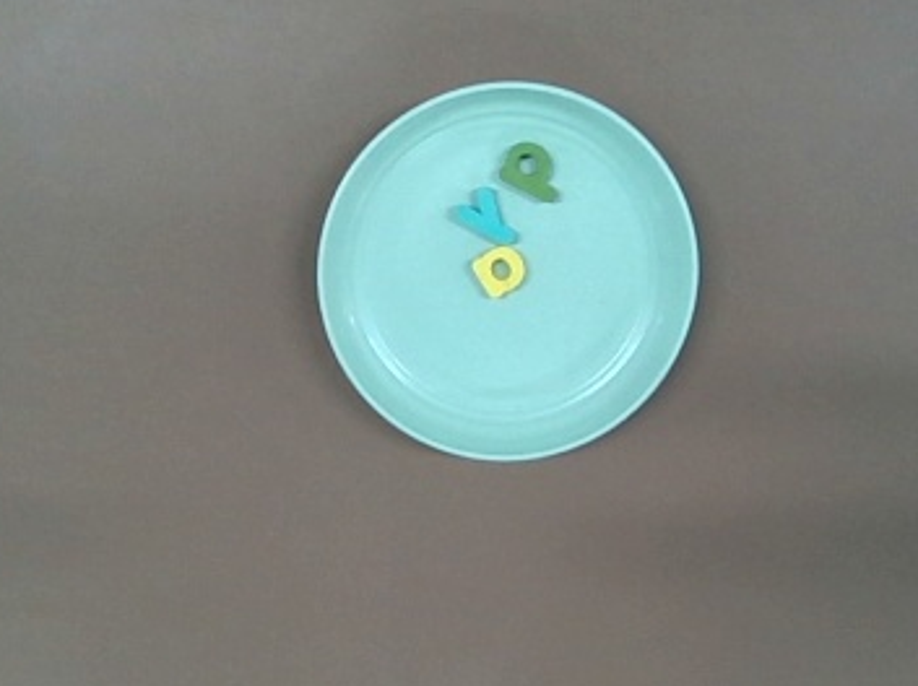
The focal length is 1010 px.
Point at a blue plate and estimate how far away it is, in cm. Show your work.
Position in the image: (498, 346)
Endpoints: (318, 271), (698, 271)
Apparent size = 698 - 318 = 380 px
Actual size ~ 19.9 cm
Depth = focal length * actual size / apparent size = 1010 * 19.9 / 380 = 52.9 cm
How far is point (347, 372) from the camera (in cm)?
54.4
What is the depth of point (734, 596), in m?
0.593
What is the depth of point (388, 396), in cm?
55.7
